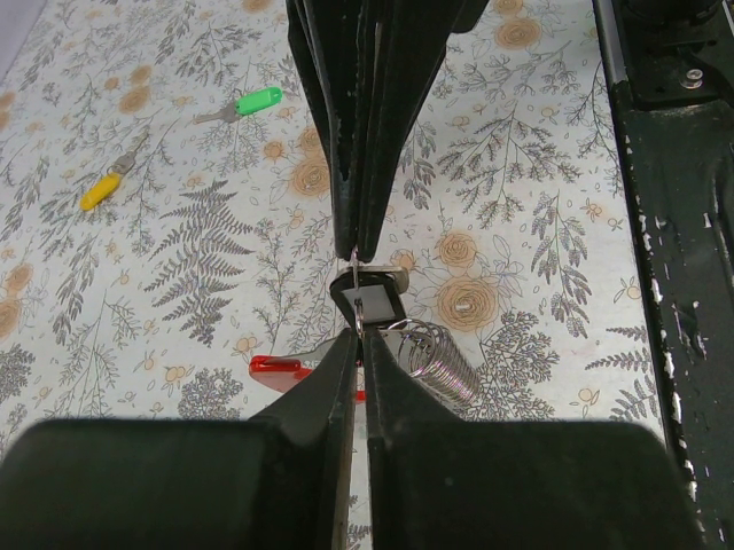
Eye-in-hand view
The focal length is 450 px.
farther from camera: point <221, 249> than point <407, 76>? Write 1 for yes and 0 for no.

1

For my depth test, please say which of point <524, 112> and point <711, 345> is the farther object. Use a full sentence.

Between point <524, 112> and point <711, 345>, the more distant from the lens is point <524, 112>.

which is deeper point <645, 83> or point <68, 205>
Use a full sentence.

Between point <645, 83> and point <68, 205>, the more distant from the lens is point <68, 205>.

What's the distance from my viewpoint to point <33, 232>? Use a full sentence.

From where the picture was taken, point <33, 232> is about 0.437 meters away.

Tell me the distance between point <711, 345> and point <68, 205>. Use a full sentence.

The Euclidean distance from point <711, 345> to point <68, 205> measures 0.543 meters.

